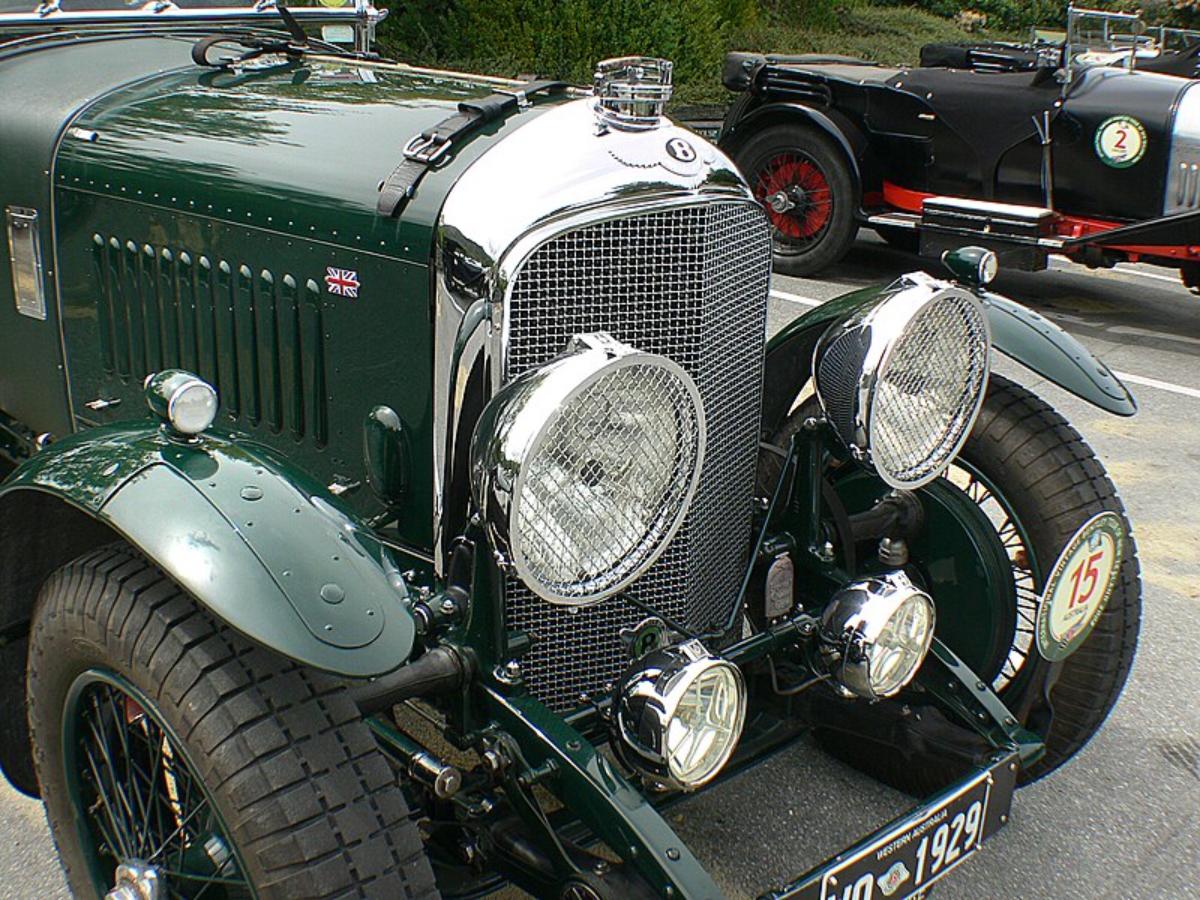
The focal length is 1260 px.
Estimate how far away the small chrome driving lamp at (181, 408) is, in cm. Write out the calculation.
Endpoints: (147, 403), (219, 403)
Physical size ≈ 10.5 cm
Size in pixels = 219 − 147 = 72 px
Distance = focal length × physical size ÷ size in pixels = 1260 × 10.5 ÷ 72 = 183.8 cm
